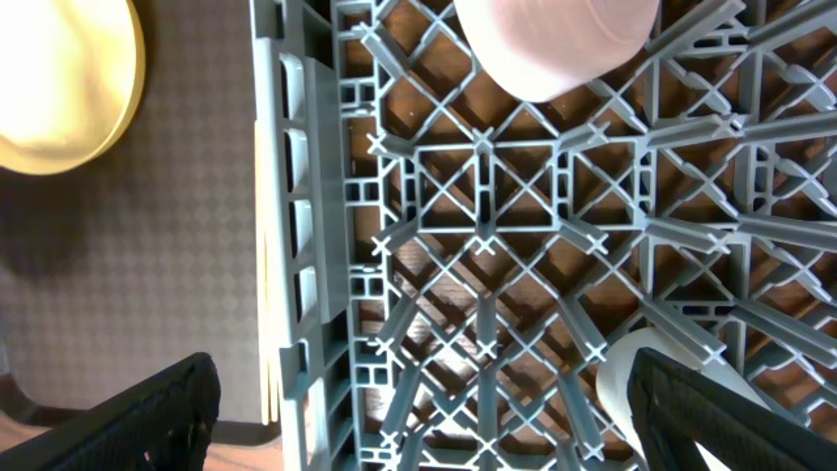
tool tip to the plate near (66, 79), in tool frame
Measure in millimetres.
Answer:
Approximately 275 millimeters left, 45 millimeters up and 275 millimeters forward.
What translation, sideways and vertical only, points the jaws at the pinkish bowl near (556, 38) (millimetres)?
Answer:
Roughly 60 millimeters right and 72 millimeters up.
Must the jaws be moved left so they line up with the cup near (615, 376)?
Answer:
No
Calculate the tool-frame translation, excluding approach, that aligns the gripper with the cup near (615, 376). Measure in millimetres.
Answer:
The in-plane displacement from the gripper axis to the cup near (615, 376) amounts to 123 millimeters right and 117 millimeters down.
